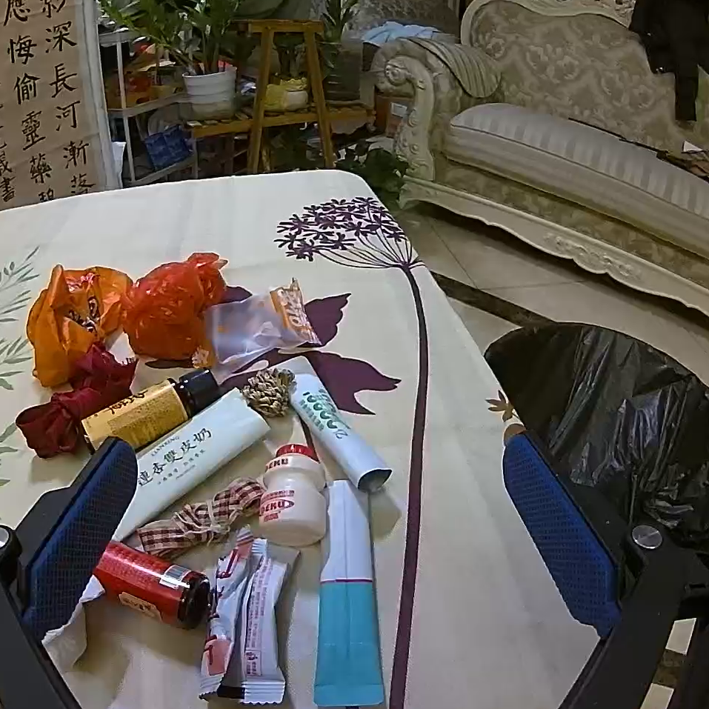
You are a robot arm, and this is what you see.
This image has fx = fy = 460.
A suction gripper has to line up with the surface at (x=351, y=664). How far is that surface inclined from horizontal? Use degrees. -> 5°
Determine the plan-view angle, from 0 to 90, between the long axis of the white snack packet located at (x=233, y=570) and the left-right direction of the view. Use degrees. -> 86°
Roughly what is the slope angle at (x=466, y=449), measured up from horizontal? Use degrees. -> 0°
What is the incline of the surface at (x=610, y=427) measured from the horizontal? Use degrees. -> 29°
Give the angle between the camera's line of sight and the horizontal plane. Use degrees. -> 43°
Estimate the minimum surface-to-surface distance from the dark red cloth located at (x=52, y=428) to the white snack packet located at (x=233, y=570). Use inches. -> 3 inches
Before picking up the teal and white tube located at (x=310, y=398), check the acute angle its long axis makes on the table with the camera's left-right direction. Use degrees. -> 60°
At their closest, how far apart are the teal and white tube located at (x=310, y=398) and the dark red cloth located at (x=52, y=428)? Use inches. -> 3 inches
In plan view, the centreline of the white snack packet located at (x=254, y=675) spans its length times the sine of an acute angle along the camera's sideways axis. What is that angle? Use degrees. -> 3°
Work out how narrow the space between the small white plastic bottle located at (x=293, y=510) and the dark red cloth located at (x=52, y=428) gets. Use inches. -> 3 inches
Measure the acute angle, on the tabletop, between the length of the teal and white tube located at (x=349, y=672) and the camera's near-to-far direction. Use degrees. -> 7°
